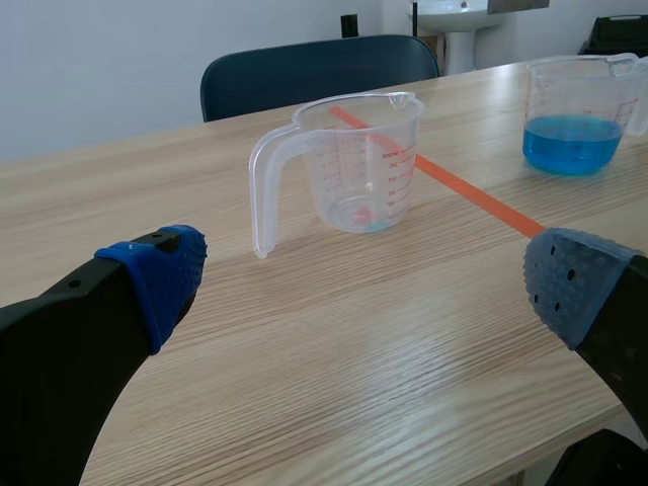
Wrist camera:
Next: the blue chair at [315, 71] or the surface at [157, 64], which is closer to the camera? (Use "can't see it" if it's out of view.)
the blue chair at [315, 71]

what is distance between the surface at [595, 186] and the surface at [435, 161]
14.4 centimeters

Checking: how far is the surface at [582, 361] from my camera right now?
19.4 centimeters

